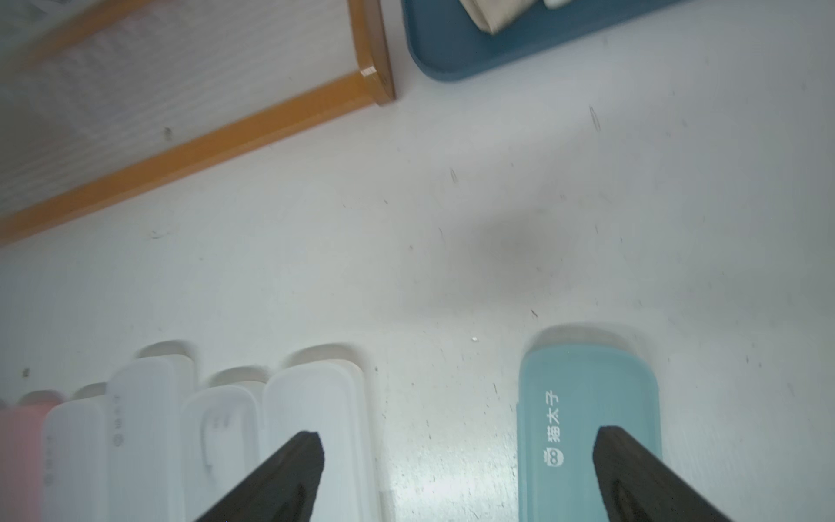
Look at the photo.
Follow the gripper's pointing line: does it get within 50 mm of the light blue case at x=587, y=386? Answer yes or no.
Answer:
No
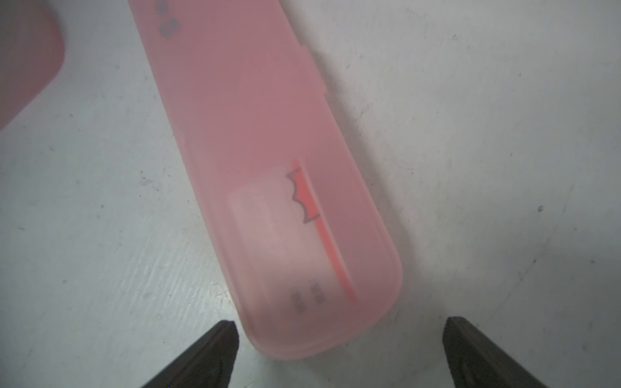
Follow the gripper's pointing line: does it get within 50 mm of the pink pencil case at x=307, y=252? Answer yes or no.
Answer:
Yes
